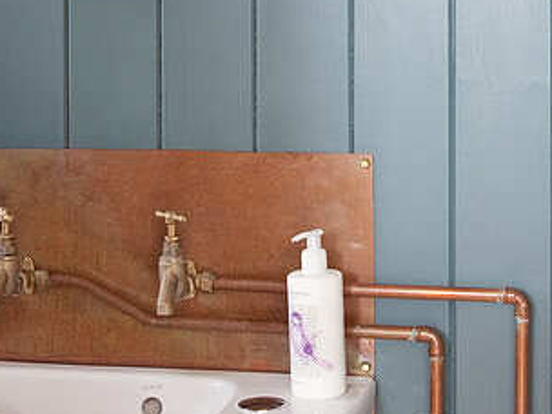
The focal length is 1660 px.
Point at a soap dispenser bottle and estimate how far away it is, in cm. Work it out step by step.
Position in the image: (316, 324)
Edge pixels: (311, 229), (320, 400)
Size in pixels = √((320 - 311)² + (400 - 229)²) = 171 px
Actual size ≈ 18.3 cm
Depth = focal length · actual size / size in pixels = 1660 · 18.3 / 171 = 177.6 cm
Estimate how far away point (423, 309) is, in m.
1.871
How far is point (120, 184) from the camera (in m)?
1.944
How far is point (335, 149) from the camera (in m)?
1.895
